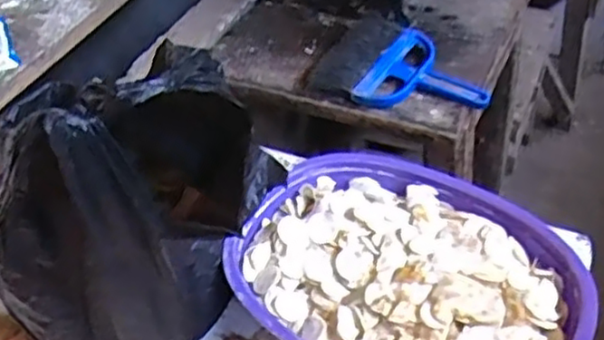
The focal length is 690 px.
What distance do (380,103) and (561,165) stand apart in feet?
3.165

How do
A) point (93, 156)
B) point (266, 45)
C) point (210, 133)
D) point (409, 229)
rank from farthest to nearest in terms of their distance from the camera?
point (266, 45) > point (409, 229) > point (210, 133) > point (93, 156)

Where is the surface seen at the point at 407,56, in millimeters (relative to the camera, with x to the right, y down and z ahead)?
(131, -141, 862)

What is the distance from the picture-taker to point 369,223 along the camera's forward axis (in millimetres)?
623

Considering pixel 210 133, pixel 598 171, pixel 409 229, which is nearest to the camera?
pixel 210 133

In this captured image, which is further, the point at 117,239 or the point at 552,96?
the point at 552,96

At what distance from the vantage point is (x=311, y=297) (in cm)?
58.8

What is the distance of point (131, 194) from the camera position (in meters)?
0.433

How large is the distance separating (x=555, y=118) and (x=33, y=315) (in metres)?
1.313

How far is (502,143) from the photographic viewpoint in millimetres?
1177

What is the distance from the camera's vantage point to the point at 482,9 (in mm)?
919

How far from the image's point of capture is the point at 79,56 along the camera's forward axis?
1.113 metres

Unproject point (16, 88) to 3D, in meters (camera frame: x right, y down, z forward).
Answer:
(-0.381, -0.109, 0.926)

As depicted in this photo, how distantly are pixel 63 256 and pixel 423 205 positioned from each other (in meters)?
0.314

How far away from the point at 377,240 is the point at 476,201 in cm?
9.9

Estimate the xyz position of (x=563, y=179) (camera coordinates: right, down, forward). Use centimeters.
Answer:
(61.4, 2.1, 163.2)

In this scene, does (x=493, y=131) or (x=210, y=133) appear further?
(x=493, y=131)

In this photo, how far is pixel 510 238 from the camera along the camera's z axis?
59.3 centimetres

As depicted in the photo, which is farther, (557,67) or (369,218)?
(557,67)

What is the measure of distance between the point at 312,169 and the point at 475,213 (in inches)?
6.42

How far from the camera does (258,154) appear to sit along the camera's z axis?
50.7cm

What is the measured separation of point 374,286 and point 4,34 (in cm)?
63.3

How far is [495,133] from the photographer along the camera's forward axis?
115.4 cm
